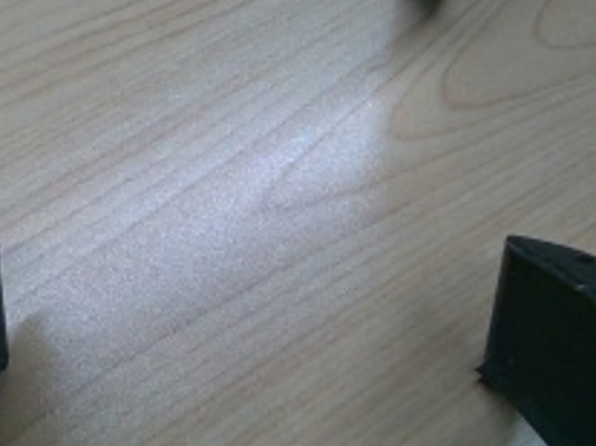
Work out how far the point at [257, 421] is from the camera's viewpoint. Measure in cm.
around 9 cm
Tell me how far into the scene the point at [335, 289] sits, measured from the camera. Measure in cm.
around 11 cm
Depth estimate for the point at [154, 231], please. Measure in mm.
around 108 mm
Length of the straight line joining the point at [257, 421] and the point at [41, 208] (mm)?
around 53 mm
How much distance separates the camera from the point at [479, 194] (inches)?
around 5 in
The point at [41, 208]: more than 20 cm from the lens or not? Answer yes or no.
no
